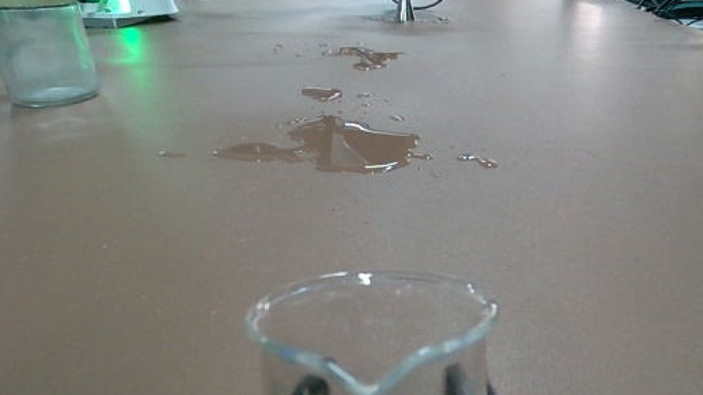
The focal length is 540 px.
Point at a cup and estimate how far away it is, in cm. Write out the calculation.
Location: (42, 46)
Edges: (30, 8), (55, 105)
Size in pixels = sqrt((55 - 30)**2 + (105 - 8)**2) = 100 px
Actual size ~ 8.3 cm
Depth = focal length * actual size / size in pixels = 540 * 8.3 / 100 = 44.8 cm
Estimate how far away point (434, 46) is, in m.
0.763
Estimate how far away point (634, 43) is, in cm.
77.6
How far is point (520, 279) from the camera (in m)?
0.233
